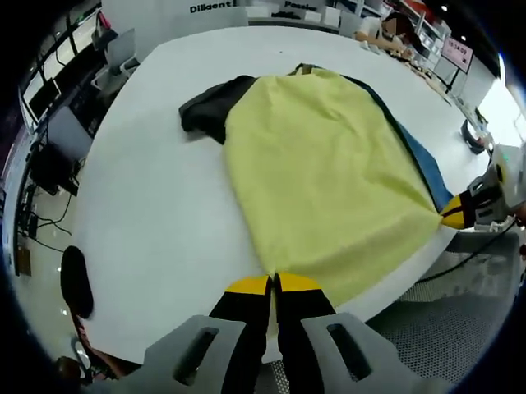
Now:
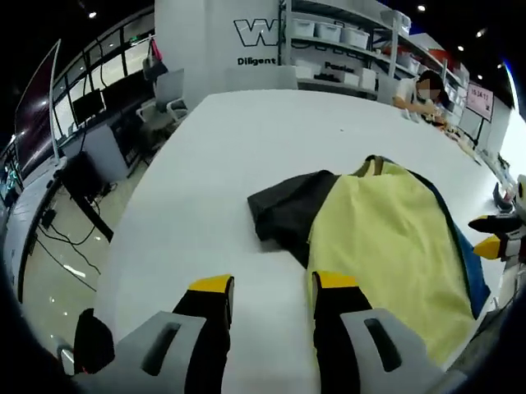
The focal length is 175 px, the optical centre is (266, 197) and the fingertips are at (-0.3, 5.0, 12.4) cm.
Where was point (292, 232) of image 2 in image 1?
[211, 119]
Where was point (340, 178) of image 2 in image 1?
[259, 79]
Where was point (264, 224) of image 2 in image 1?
[186, 117]
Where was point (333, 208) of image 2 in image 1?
[251, 99]
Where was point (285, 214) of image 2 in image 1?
[205, 108]
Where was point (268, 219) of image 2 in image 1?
[190, 113]
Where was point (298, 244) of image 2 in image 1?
[217, 128]
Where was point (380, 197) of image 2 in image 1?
[302, 90]
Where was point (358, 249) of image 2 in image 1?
[276, 126]
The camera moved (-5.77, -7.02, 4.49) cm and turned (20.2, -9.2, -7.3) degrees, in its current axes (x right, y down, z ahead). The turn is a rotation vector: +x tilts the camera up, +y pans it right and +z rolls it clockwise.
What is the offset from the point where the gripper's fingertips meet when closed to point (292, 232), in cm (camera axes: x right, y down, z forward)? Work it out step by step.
Match in image 1: (211, 119)
Lens distortion: too large to triangulate
Estimated depth ≈ 18.7 cm
Right of the camera ≈ 2.8 cm
Down from the camera ≈ 3.9 cm
Offset = (right, down, depth) - fingertips = (2.8, 3.9, 18.7) - (-0.3, 5.0, 12.4) = (3.1, -1.1, 6.3) cm
If I closed now, would that point be between the fingertips? no
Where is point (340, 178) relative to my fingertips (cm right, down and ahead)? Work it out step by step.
Match in image 1: (259, 79)
Lens distortion: too large to triangulate
Estimated depth ≈ 23.7 cm
Right of the camera ≈ 10.7 cm
Down from the camera ≈ -2.7 cm
Offset = (right, down, depth) - fingertips = (10.7, -2.7, 23.7) - (-0.3, 5.0, 12.4) = (11.0, -7.7, 11.3) cm
If I closed now, would that point be between the fingertips? no
